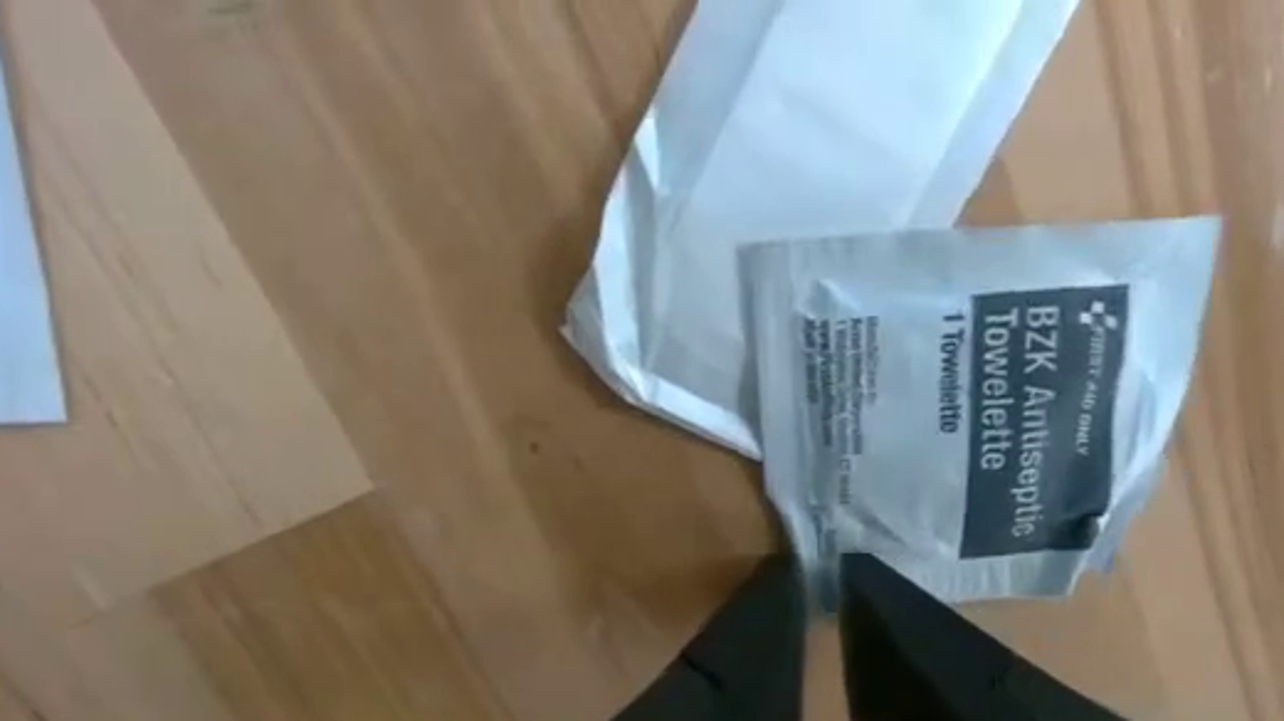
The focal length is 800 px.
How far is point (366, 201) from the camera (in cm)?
9.1
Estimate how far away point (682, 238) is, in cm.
9.4
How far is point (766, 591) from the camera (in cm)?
9.0
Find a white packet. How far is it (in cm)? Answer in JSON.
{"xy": [976, 354], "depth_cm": 9.9}
